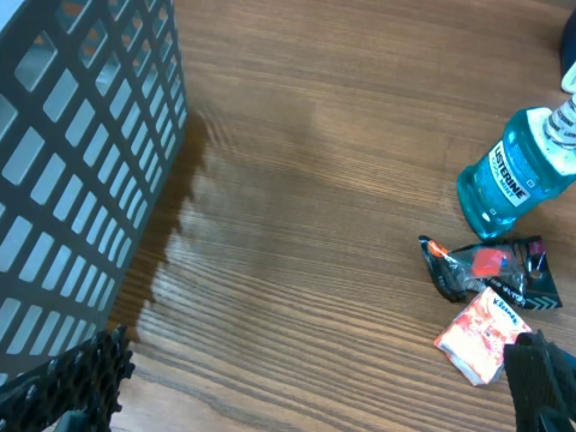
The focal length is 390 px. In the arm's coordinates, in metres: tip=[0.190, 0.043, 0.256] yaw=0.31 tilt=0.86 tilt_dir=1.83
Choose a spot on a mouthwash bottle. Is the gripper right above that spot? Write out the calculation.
Mouthwash bottle: pixel (527, 169)
Spot straight below the gripper: (293, 375)
Gap right in the image ≈ 0.184 m
Gap up in the image ≈ 0.156 m
Image right, in the arm's axes = (cos(yaw), sin(yaw)) = (cos(0.31), sin(0.31)) = (0.952, 0.305)
Image up, in the arm's axes = (-sin(yaw), cos(yaw)) = (-0.305, 0.952)
Move = gap right · image right + gap up · image up = 0.184 · (0.952, 0.305) + 0.156 · (-0.305, 0.952) = (0.128, 0.205) m
Goal = tip + move = (0.190, 0.043) + (0.128, 0.205) = (0.318, 0.248) m
Distance to move = √(0.128² + 0.205²) = 0.242 m
Lined up (within 0.02 m)? 0.242 ≥ 0.02, so no
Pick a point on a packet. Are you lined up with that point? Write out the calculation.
Packet: pixel (487, 325)
Spot straight below the gripper: (293, 375)
Gap right in the image ≈ 0.171 m
Gap up in the image ≈ 0.042 m
Image right, in the arm's axes = (cos(yaw), sin(yaw)) = (cos(0.31), sin(0.31)) = (0.952, 0.305)
Image up, in the arm's axes = (-sin(yaw), cos(yaw)) = (-0.305, 0.952)
Move = gap right · image right + gap up · image up = 0.171 · (0.952, 0.305) + 0.042 · (-0.305, 0.952) = (0.150, 0.092) m
Goal = tip + move = (0.190, 0.043) + (0.150, 0.092) = (0.340, 0.135) m
Distance to move = √(0.150² + 0.092²) = 0.176 m
Lined up (within 0.02 m)? 0.176 ≥ 0.02, so no
